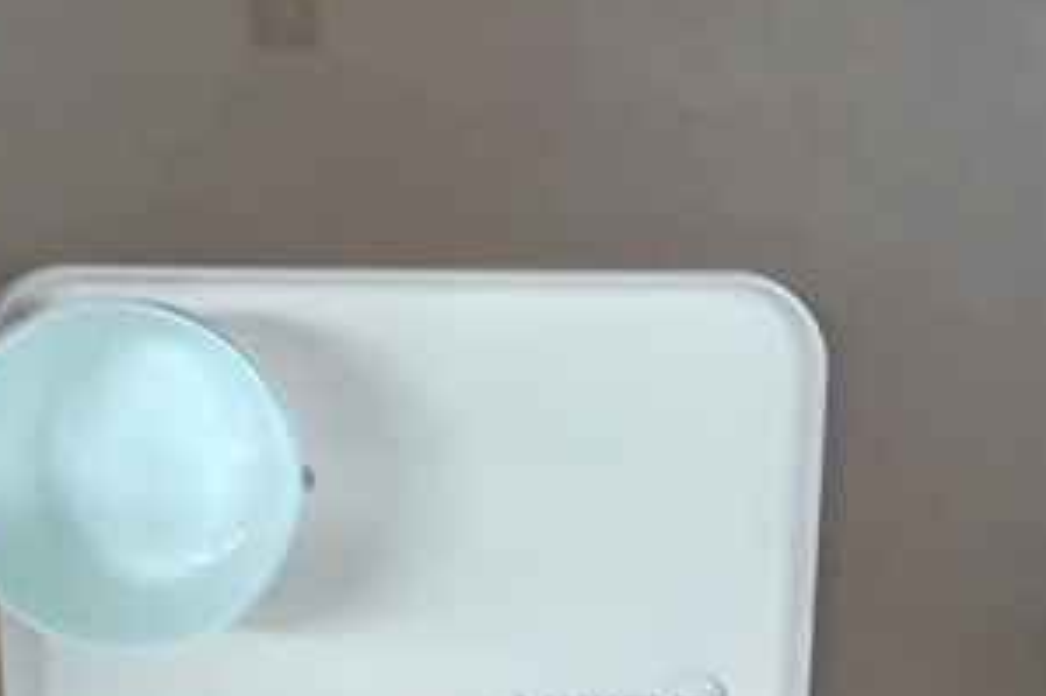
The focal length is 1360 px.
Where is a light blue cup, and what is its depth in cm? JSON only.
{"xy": [117, 452], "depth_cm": 48.8}
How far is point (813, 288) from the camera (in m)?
0.500
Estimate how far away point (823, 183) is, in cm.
49.2
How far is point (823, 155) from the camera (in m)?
0.491
